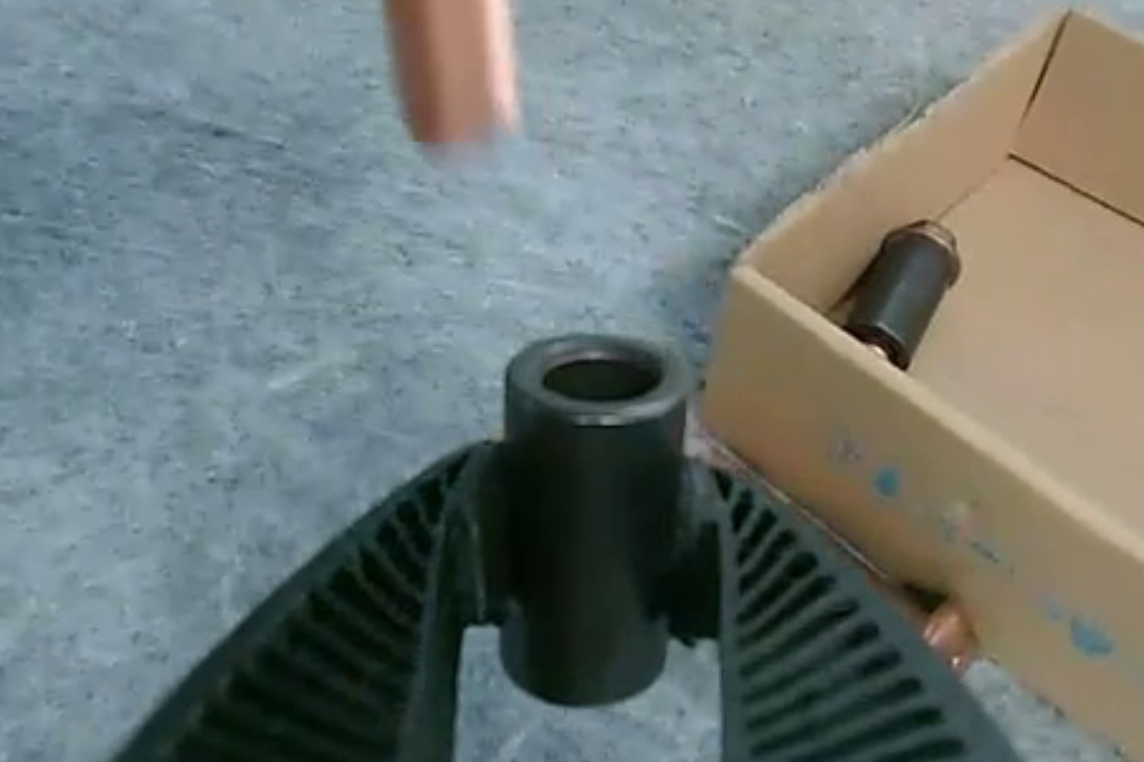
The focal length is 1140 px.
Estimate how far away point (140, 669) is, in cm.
21.1
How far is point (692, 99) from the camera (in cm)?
35.6
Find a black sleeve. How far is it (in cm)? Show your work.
Location: (596, 505)
Edges: (597, 335), (597, 705)
Size in the image = 705 - 335 = 370 px
Actual size ≈ 3.8 cm
Distance = focal length · actual size / size in the image = 1140 · 3.8 / 370 = 11.7 cm
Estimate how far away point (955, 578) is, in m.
0.226
